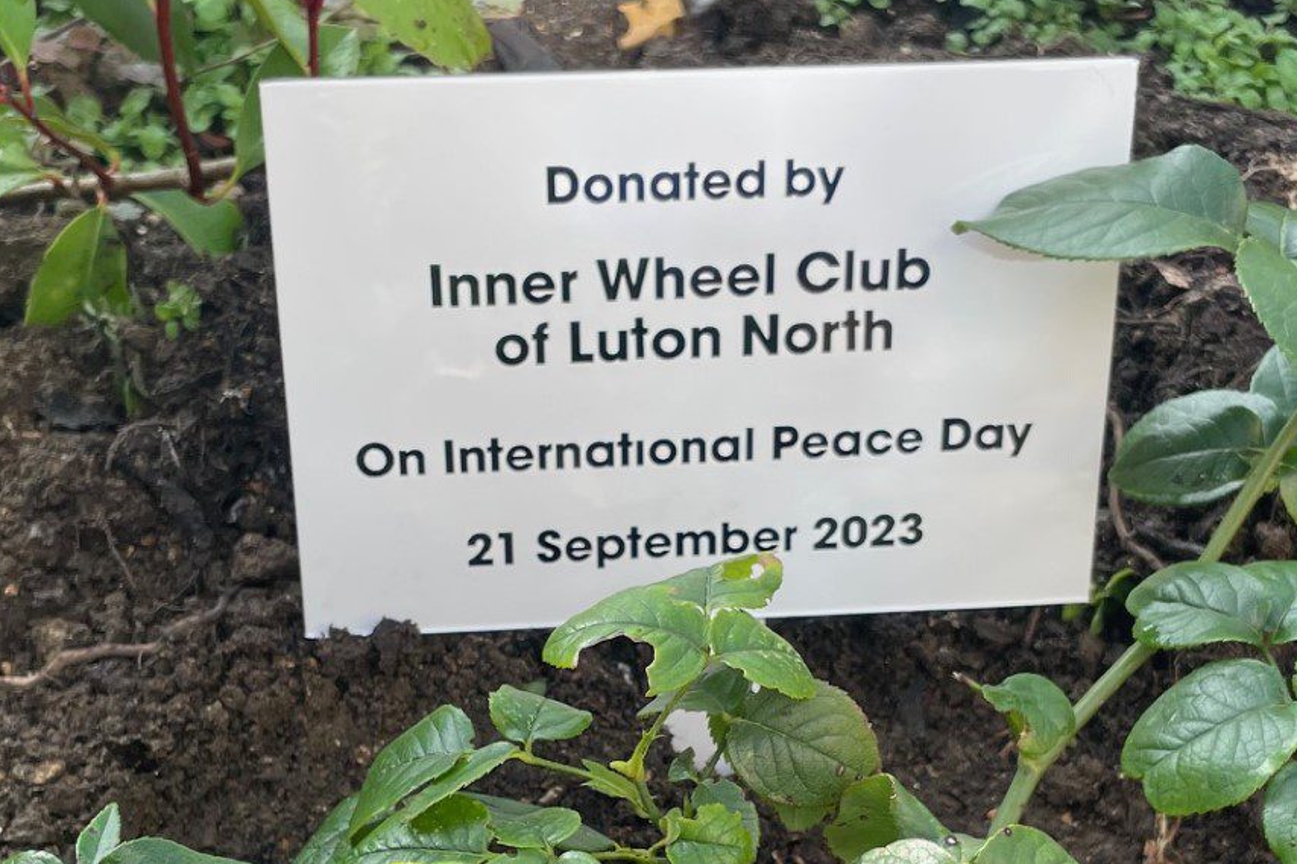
length the white sign please
Tell me briefly.
Answer: Judging from the image, the white sign is about 208 millimetres long.
